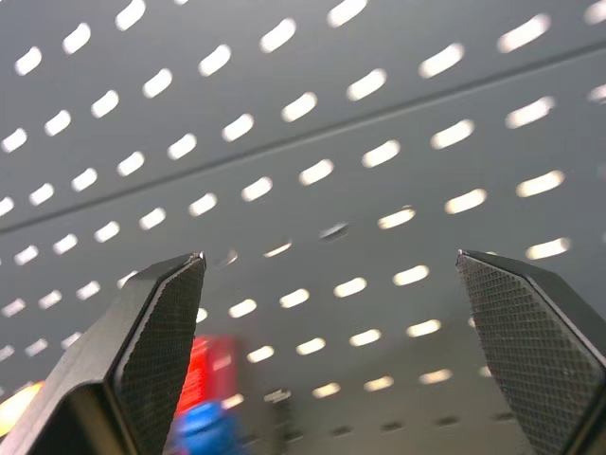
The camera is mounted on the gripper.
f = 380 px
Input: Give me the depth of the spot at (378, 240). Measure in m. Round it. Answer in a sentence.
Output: The z-distance from the camera to the spot at (378, 240) is 0.14 meters.
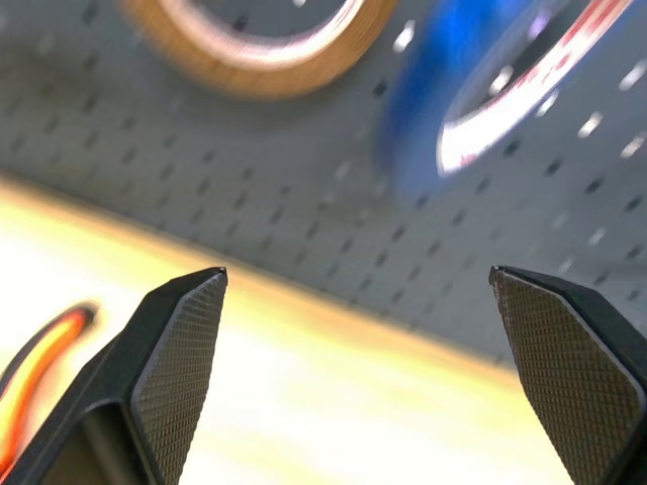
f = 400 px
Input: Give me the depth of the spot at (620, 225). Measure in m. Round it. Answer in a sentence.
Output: The z-distance from the camera to the spot at (620, 225) is 0.22 meters.
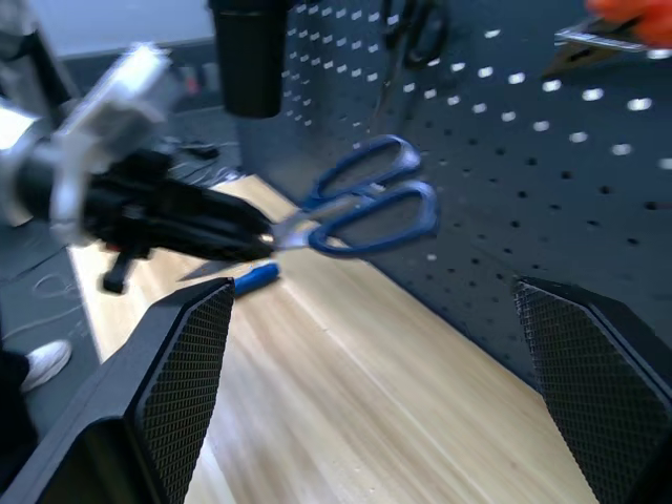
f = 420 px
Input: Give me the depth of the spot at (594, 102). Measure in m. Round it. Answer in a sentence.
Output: The z-distance from the camera to the spot at (594, 102) is 0.22 meters.
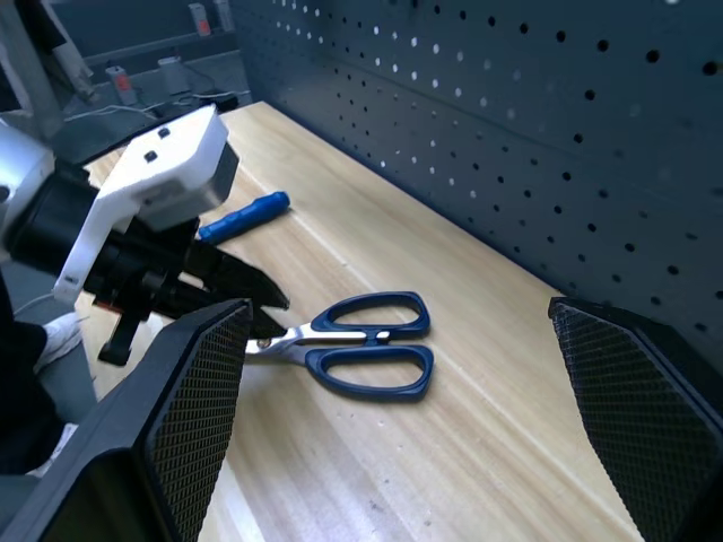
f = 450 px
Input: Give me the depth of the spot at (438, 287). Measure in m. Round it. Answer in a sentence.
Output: The z-distance from the camera to the spot at (438, 287) is 0.33 meters.
